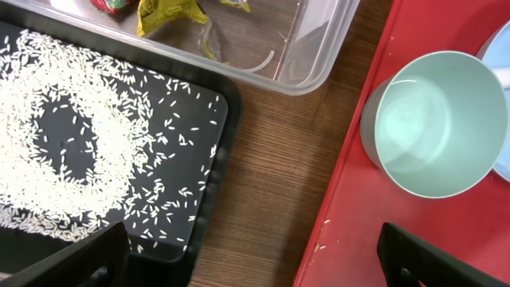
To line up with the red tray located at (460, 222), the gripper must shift right.
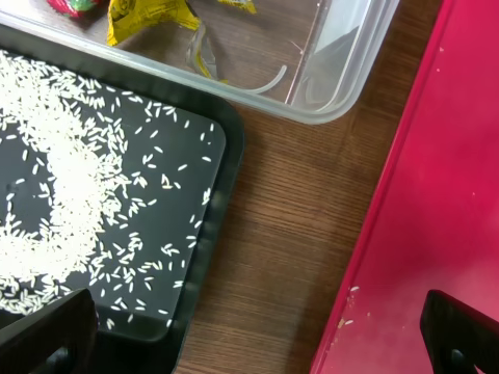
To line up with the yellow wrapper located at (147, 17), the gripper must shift left.
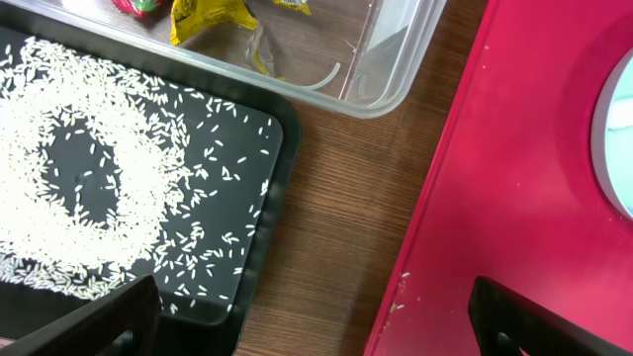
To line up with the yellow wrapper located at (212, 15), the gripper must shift left.
